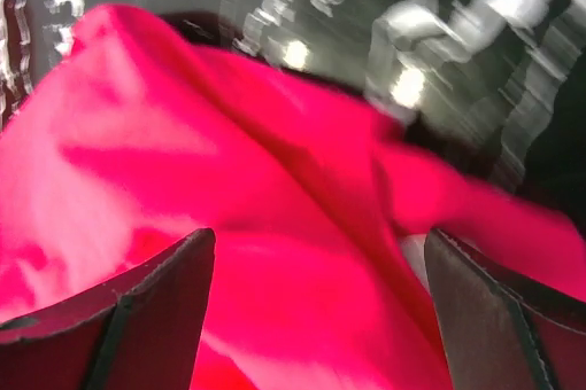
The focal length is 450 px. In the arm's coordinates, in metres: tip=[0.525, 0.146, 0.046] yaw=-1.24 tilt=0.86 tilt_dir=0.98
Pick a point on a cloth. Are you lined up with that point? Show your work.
Cloth: at (154, 138)
Going straight down, the gripper lands at: (336, 227)
Offset right in the image ≈ -0.082 m
Offset up in the image ≈ 0.027 m
Image right, in the arm's axes = (cos(yaw), sin(yaw)) = (cos(-1.24), sin(-1.24)) = (0.325, -0.946)
Image up, in the arm's axes = (-sin(yaw), cos(yaw)) = (0.946, 0.325)
Move = offset right * image right + offset up * image up = -0.082 * (0.325, -0.946) + 0.027 * (0.946, 0.325) = (-0.001, 0.086) m
New position = tip + move = (0.525, 0.146) + (-0.001, 0.086) = (0.524, 0.232) m
Distance to move = sqrt((-0.001)^2 + 0.086^2) = 0.086 m
Lined up (within 0.02 m)? 0.086 >= 0.02, so no
